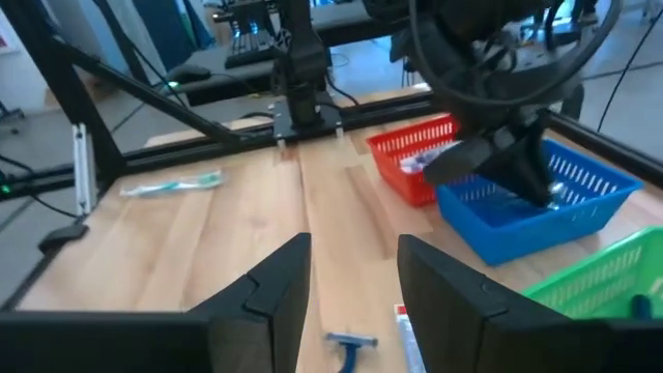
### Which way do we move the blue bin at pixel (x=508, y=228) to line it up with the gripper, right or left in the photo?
left

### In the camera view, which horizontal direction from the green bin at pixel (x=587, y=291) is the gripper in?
left

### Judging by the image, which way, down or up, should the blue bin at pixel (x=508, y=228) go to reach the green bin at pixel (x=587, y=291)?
down

